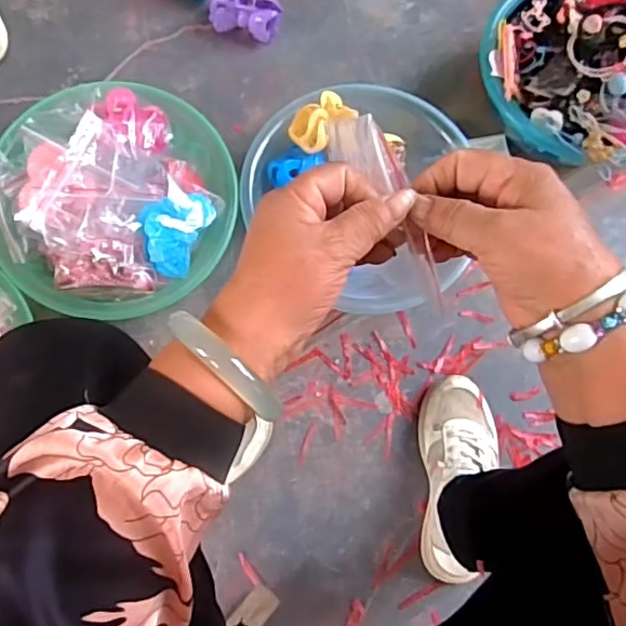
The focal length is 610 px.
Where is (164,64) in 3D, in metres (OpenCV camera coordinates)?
(-0.174, -0.289, 0.700)

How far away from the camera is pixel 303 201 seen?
0.32m

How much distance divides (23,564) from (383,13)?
0.71m

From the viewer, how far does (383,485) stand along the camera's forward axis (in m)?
0.80

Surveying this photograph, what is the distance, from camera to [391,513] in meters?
0.79

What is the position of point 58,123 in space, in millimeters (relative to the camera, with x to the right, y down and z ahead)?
(-244, -180, 567)

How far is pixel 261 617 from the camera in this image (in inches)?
28.27

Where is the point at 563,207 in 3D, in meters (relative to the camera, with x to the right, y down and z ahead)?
(0.117, -0.050, 0.298)

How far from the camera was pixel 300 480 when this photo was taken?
79.2cm

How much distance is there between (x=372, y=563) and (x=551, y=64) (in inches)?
23.89

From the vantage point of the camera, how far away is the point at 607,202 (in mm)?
950

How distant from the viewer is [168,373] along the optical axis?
289 millimetres

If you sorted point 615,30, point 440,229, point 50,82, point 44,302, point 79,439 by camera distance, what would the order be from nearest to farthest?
point 79,439 → point 440,229 → point 44,302 → point 615,30 → point 50,82

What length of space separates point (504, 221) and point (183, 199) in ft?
1.12

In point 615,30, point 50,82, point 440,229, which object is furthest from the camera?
point 50,82

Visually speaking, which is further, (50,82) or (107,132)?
(50,82)

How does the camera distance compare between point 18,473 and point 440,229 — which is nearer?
point 18,473

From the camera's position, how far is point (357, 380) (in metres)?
0.83

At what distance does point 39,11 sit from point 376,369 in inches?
23.77

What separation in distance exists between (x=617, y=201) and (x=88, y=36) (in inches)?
30.55

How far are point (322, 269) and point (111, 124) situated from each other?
1.234 ft

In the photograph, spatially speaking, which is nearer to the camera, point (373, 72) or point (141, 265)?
point (141, 265)

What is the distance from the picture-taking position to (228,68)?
0.71m
